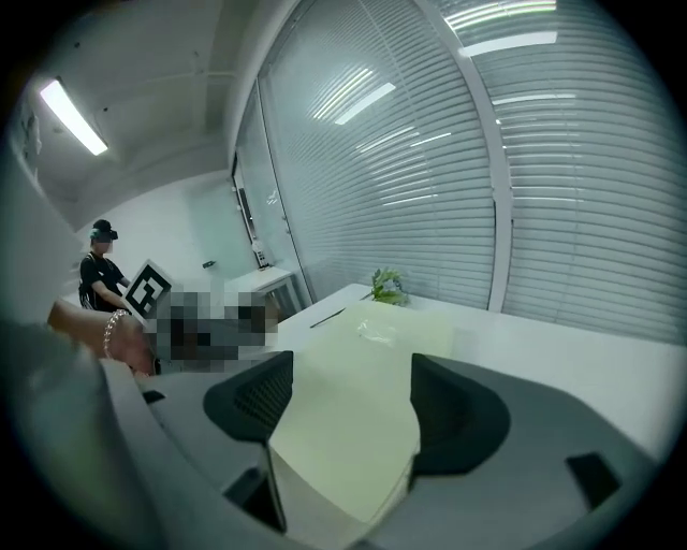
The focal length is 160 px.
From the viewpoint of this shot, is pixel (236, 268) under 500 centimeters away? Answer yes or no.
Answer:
Yes
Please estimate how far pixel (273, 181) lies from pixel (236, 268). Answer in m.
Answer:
That's roughly 2.098 meters.
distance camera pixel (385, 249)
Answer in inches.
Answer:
21.7 inches, roughly.
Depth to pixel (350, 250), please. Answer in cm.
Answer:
Depth: 69.4 centimeters.
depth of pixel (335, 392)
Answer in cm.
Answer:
Pixel (335, 392) sits about 24.3 centimeters away.
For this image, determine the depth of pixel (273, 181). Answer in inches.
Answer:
Somewhere near 38.7 inches.
